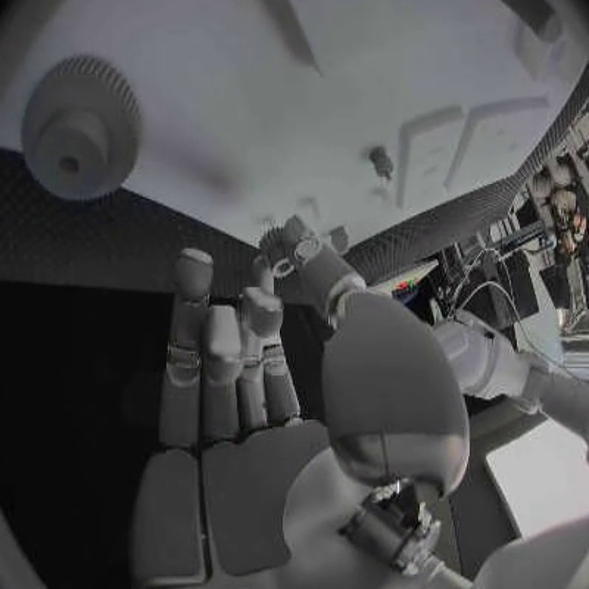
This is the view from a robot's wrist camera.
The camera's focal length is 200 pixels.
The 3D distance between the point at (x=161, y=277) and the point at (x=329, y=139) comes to 20 cm.
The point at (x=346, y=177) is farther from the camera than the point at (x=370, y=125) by 4 cm.
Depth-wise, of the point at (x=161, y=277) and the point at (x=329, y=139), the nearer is the point at (x=329, y=139).
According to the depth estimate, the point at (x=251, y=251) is 22 cm from the camera.
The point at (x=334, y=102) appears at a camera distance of 9 cm.
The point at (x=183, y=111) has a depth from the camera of 7 cm.
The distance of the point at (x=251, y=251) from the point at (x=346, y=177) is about 12 cm.
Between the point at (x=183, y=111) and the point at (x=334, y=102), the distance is 8 cm.
